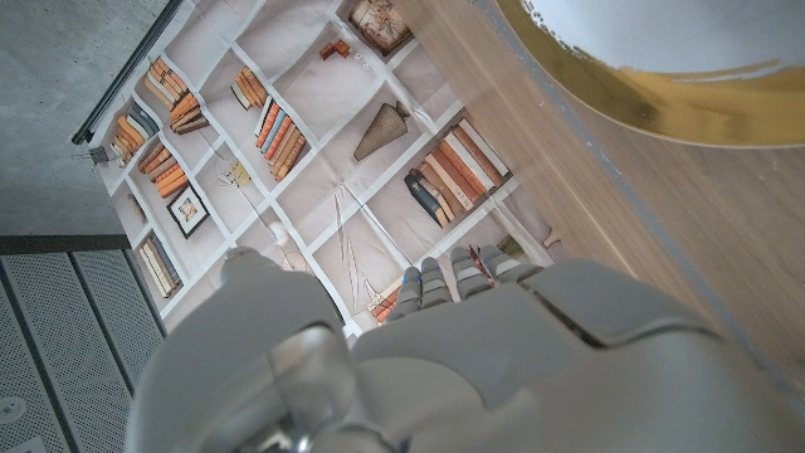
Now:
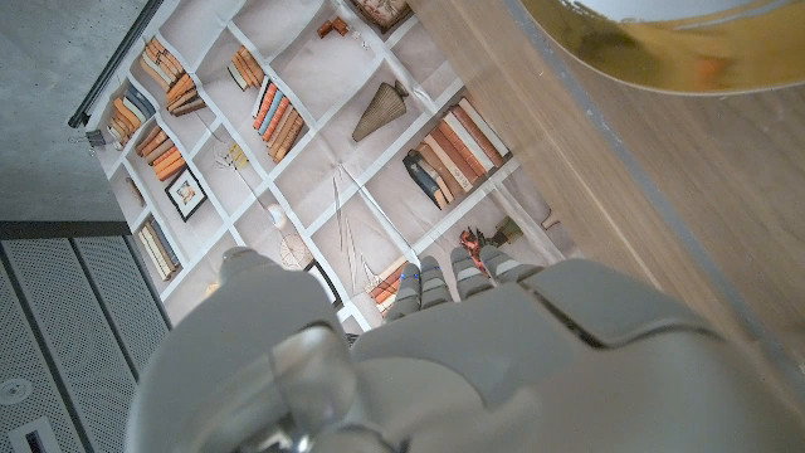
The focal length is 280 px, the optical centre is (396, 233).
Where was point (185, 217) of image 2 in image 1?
[187, 234]
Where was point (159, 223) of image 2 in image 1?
[160, 240]
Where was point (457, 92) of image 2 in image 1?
[457, 113]
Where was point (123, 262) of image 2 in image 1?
[122, 276]
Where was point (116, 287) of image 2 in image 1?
[114, 302]
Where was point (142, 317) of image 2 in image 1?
[142, 336]
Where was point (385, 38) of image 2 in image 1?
[386, 60]
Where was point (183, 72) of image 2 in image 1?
[186, 91]
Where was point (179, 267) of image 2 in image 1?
[179, 284]
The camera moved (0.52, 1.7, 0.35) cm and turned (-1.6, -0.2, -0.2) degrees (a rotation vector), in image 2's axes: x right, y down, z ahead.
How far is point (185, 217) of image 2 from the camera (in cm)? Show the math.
Same point in image 1: (187, 234)
Lens distortion: small
Corrected for the turn = (187, 234) rotated by (1.6, 0.2, 0.2) degrees = (188, 225)
Disparity in y = 225 − 217 = 8 px, too small to triangulate
Estimated depth ≈ 69.6 cm
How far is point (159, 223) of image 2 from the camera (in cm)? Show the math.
Same point in image 1: (160, 240)
Lens distortion: small
Corrected for the turn = (160, 240) rotated by (1.6, 0.2, 0.2) degrees = (162, 231)
Disparity in y = 231 − 223 = 8 px, too small to triangulate
Estimated depth ≈ 72.1 cm
